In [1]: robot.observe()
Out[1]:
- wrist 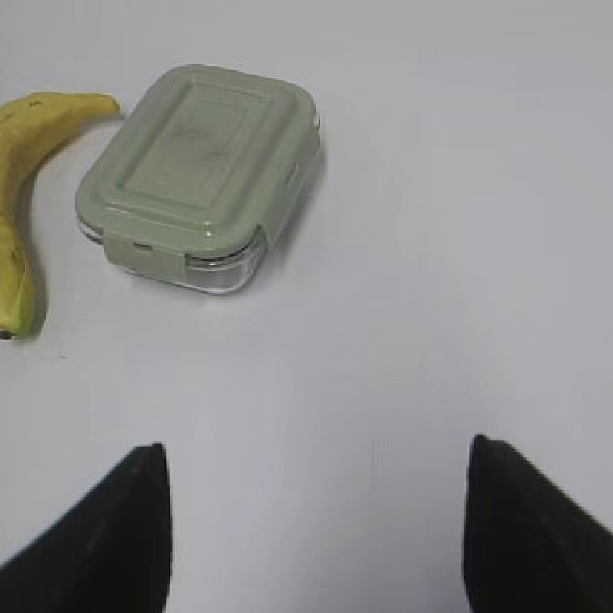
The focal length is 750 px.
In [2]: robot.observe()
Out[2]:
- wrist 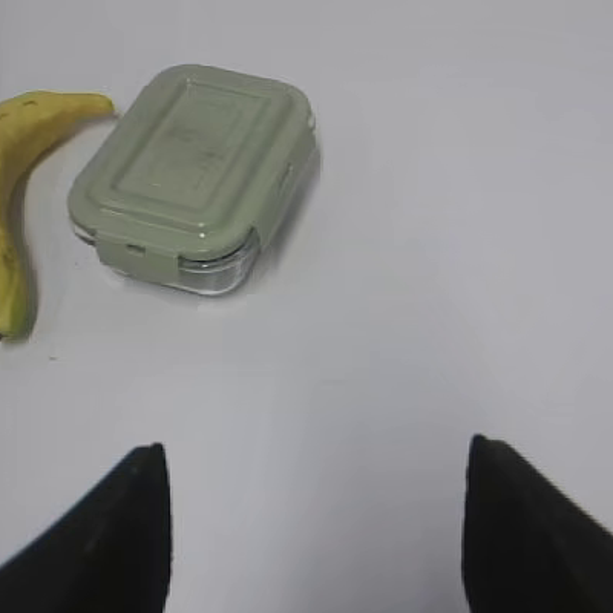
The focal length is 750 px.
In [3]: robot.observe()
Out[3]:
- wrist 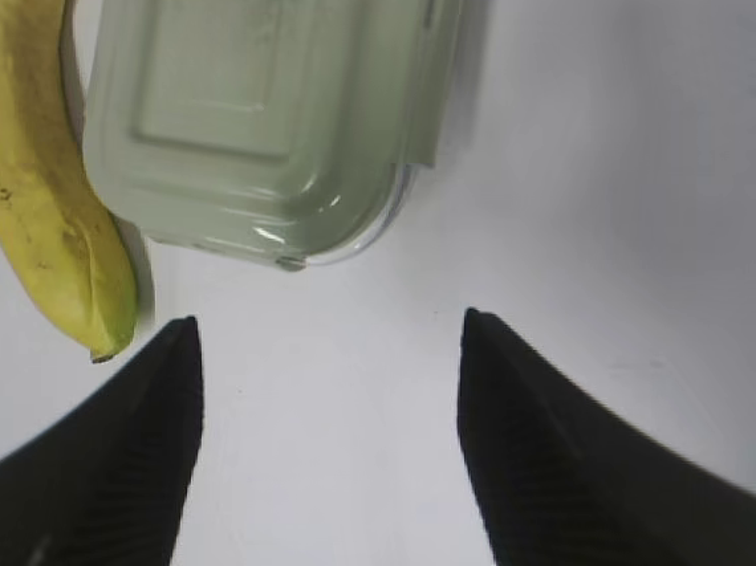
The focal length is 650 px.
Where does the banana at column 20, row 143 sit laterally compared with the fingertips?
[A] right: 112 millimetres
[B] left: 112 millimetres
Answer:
[B]
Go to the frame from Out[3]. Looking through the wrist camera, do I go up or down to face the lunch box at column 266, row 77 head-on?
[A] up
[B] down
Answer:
[A]
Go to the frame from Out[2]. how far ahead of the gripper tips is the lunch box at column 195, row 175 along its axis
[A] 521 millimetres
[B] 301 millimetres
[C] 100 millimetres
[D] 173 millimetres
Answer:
[B]
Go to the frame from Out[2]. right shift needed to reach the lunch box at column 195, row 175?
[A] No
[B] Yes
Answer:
[A]
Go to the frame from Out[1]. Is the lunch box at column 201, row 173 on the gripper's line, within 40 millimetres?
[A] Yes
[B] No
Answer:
[B]
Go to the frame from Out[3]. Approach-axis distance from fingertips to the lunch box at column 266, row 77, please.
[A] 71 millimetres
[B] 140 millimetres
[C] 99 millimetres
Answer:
[A]
